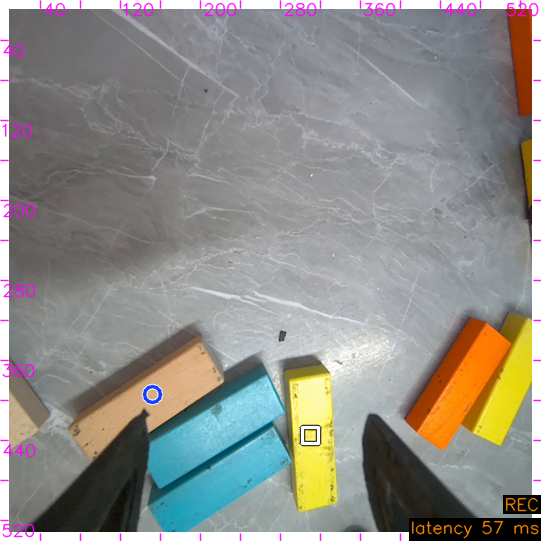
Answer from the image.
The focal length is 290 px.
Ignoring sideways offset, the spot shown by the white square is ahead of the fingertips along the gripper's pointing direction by 64 mm.
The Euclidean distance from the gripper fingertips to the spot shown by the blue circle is 103 mm.
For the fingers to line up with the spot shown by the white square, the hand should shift 35 mm to the right.
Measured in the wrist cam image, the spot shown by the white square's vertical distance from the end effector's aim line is 95 mm down.
